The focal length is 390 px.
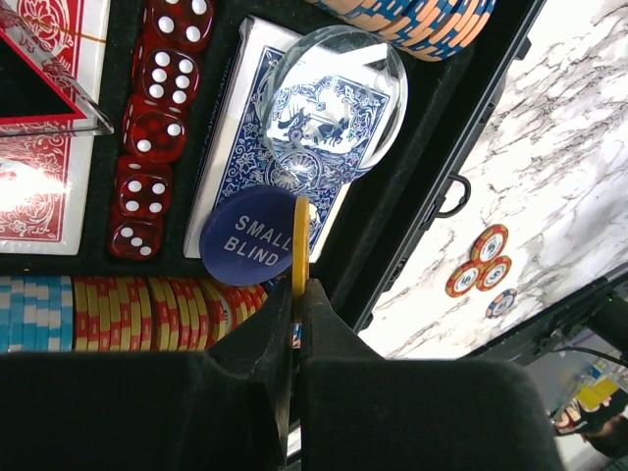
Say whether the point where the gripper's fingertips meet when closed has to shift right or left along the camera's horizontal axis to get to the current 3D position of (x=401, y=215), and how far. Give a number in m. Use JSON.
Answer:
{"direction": "right", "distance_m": 0.044}

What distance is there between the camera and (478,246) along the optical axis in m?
0.302

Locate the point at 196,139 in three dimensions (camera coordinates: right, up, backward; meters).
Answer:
(-0.043, 0.036, -0.136)

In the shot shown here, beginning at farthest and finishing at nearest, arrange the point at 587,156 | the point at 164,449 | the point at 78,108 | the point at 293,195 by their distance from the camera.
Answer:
the point at 587,156 > the point at 293,195 > the point at 78,108 > the point at 164,449

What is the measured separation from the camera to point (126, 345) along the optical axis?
0.138 metres

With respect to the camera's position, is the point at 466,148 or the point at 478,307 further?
the point at 478,307

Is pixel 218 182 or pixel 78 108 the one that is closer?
pixel 78 108

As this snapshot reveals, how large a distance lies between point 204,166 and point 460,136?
0.327 ft

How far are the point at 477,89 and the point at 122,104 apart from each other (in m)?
0.126

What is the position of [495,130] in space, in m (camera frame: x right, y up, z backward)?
(0.112, 0.069, -0.240)

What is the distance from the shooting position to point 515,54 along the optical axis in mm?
139

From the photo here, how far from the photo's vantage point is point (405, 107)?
0.154 meters

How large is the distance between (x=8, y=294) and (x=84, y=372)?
118 millimetres

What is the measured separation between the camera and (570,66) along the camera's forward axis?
0.237 m

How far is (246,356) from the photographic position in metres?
0.075

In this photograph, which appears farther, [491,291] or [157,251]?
[491,291]

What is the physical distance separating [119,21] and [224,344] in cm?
9.2

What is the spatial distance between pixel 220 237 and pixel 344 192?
60 mm

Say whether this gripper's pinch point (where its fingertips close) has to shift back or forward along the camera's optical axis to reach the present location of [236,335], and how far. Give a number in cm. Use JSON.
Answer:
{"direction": "back", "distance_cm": 5.9}

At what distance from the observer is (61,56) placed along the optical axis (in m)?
0.099

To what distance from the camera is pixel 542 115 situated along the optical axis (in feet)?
0.829

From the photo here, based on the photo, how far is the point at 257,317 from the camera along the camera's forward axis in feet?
0.335

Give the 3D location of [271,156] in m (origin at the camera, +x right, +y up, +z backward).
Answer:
(-0.017, 0.031, -0.144)

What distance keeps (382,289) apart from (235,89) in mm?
111

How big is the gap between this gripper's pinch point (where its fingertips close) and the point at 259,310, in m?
0.042

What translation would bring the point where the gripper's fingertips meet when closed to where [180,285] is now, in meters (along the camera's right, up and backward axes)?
(-0.049, 0.001, -0.005)

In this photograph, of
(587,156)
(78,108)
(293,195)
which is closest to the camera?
(78,108)
